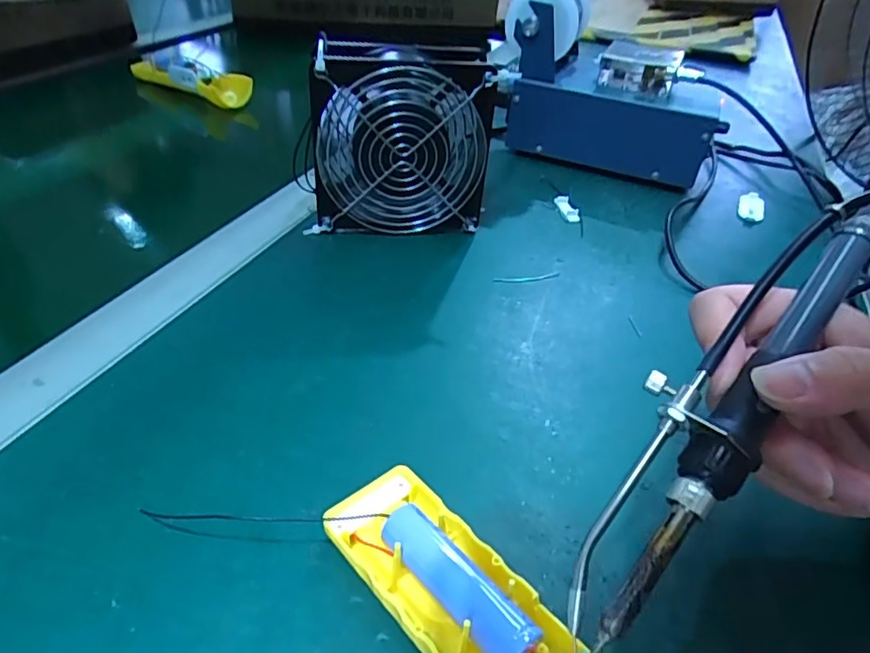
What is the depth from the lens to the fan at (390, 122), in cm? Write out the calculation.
Edge pixels: (398, 43), (398, 235)
Real size across the line of sight ≈ 13.6 cm
Size in pixels = 235 − 43 = 192 px
Focal length ≈ 560 px
Depth = focal length × real size ÷ size in pixels = 560 × 13.6 ÷ 192 = 39.7 cm
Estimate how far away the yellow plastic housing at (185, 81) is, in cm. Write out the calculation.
Edge pixels: (130, 64), (252, 96)
Real size across the line of sight ≈ 14.0 cm
Size in pixels = √((252 − 130)² + (96 − 64)²) = 126 px
Depth = focal length × real size ÷ size in pixels = 560 × 14.0 ÷ 126 = 62.2 cm
